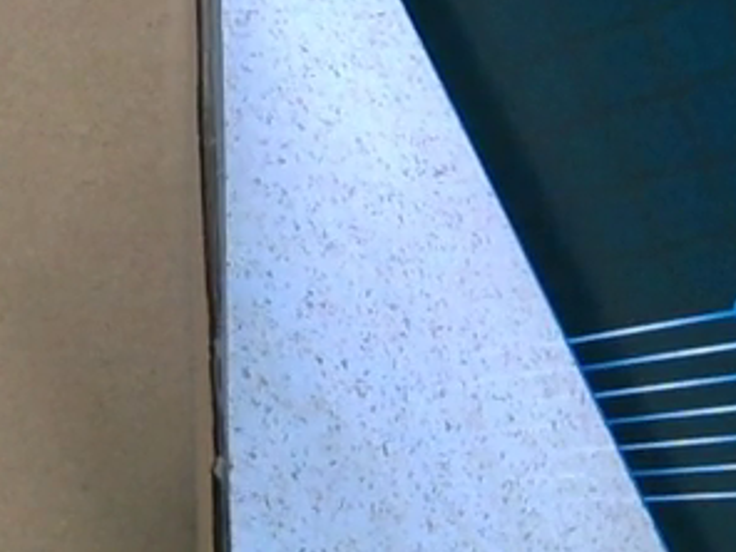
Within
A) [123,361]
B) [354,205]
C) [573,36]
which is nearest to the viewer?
[123,361]

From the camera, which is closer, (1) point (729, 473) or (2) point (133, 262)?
(2) point (133, 262)

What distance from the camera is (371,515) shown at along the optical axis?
38.9 centimetres

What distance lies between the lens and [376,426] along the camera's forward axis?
0.401 metres

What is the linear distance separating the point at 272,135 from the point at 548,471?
0.740 ft

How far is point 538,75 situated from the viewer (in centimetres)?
49.4

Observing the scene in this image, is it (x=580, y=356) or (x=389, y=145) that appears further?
(x=580, y=356)

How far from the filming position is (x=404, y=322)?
1.411 feet

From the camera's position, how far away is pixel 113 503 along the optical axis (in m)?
0.123

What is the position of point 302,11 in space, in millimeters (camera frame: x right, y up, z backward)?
(-29, 113, -417)

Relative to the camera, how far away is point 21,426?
5.23 inches

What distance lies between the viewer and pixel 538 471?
0.491 m

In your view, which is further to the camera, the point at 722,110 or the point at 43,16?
the point at 722,110

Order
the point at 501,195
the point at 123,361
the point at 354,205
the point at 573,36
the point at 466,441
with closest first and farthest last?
the point at 123,361 < the point at 354,205 < the point at 466,441 < the point at 573,36 < the point at 501,195

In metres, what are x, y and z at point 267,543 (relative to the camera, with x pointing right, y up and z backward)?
(-0.036, -0.094, -0.342)

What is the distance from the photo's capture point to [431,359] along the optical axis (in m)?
0.440

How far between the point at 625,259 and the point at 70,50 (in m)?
0.422

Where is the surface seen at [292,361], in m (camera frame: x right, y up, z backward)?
(-0.029, -0.033, -0.370)

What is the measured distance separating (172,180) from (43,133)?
0.026m

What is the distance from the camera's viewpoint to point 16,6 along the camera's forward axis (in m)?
0.147

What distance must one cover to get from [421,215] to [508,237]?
72 mm

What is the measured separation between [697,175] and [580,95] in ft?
0.214

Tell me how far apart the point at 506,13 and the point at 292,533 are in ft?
0.894
